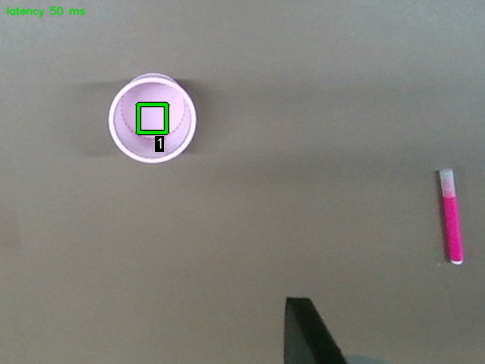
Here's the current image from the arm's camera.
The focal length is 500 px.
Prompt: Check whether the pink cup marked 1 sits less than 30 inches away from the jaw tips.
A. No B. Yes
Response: B

